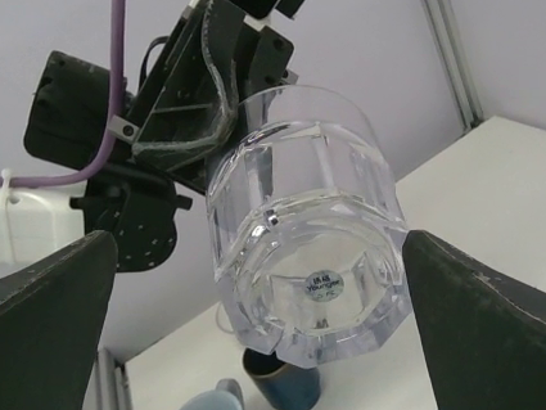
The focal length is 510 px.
How much more depth does pixel [438, 161] have than pixel [328, 220]?
Answer: Approx. 64.6 cm
Tell me the distance from the viewpoint to pixel [414, 166].
Answer: Approx. 88.4 cm
Which one's further back, pixel [330, 179] or pixel [190, 276]?
Answer: Pixel [190, 276]
How far away from the viewer does pixel [248, 342] sit?
Answer: Approx. 17.1 cm
Give the 3D distance separating pixel [248, 342] and pixel [466, 32].
Answer: Approx. 74.6 cm
Please give distance of pixel [330, 179] from pixel [414, 166].
Answer: Approx. 75.7 cm
Work out how far pixel [466, 32] is from the camera's viewpoint.
Answer: Approx. 77.1 cm
Estimate the real-world distance between pixel [438, 161] and pixel [190, 276].
Answer: Approx. 43.7 cm
